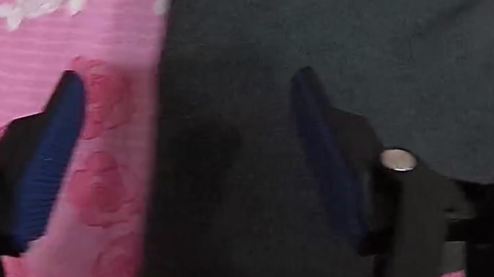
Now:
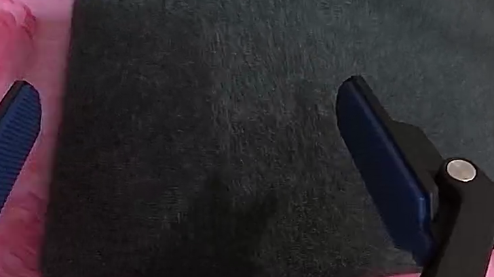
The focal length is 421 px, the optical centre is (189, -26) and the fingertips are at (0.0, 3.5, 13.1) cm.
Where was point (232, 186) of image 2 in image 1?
[302, 207]
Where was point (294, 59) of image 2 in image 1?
[345, 93]
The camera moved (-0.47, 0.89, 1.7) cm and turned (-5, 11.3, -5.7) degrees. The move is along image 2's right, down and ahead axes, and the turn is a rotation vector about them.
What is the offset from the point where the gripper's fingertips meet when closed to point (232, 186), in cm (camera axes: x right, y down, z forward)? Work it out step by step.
Same point in image 1: (302, 207)
Lens distortion: too large to triangulate
Estimated depth: about 11.7 cm
Right of the camera: about 1.3 cm
Down from the camera: about 6.5 cm
From the fingertips = (right, down, depth) - fingertips = (1.3, 6.5, 11.7) - (0.0, 3.5, 13.1) = (1.3, 3.0, -1.4) cm
Between the fingers? no
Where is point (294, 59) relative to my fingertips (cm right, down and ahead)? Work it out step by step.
Same point in image 1: (345, 93)
Lens distortion: too large to triangulate
Estimated depth: about 14.3 cm
Right of the camera: about 3.7 cm
Down from the camera: about 3.0 cm
From the fingertips = (right, down, depth) - fingertips = (3.7, 3.0, 14.3) - (0.0, 3.5, 13.1) = (3.7, -0.5, 1.2) cm
Between the fingers? maybe
